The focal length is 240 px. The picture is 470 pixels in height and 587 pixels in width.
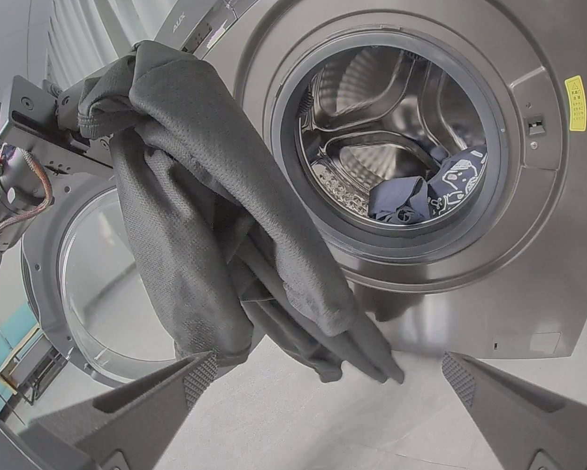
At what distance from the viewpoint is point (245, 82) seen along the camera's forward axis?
33.3 centimetres

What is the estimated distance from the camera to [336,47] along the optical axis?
23.2 centimetres

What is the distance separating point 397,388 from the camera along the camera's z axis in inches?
18.31

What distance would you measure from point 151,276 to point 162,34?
1.498 feet

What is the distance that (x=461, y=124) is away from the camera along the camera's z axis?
1.373 feet

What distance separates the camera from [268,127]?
359 millimetres

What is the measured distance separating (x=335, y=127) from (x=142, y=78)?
1.913ft

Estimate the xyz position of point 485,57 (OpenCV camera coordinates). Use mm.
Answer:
(183, -178, 160)

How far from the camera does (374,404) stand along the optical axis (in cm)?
46.1

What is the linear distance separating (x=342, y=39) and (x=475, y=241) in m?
0.304

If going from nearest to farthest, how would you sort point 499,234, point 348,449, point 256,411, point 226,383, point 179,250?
point 179,250 → point 499,234 → point 348,449 → point 256,411 → point 226,383

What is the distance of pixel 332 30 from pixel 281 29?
71 mm

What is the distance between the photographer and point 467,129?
41.6 centimetres

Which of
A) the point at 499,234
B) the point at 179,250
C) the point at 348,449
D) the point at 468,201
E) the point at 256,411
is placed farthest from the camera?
the point at 256,411

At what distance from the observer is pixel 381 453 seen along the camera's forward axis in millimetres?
363

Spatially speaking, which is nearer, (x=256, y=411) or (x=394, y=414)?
(x=394, y=414)

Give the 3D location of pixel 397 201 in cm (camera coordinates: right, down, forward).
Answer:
(20.3, -6.6, 44.9)

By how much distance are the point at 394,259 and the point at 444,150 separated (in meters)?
0.309

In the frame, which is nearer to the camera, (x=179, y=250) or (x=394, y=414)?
(x=179, y=250)

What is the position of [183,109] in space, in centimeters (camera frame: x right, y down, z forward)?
(-5.2, -5.7, 10.2)

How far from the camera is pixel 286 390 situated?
61.0 centimetres

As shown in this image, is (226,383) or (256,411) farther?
(226,383)

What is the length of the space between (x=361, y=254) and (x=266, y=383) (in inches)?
20.58
